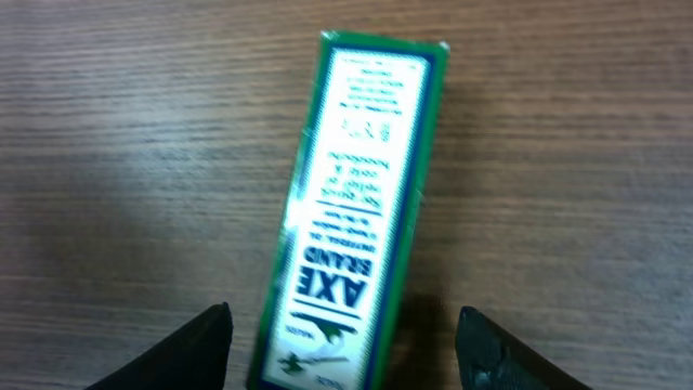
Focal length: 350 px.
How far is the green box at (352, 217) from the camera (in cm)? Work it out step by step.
True span: about 3.1 cm
Opposite edges: (286, 203), (413, 230)
Span in the image = sqrt((413 - 286)^2 + (230 - 203)^2) = 130 px
Distance = focal length * true span / span in the image = 350 * 3.1 / 130 = 8.3 cm
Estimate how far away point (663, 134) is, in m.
0.097
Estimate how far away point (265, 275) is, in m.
0.112
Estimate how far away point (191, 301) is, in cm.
11.5
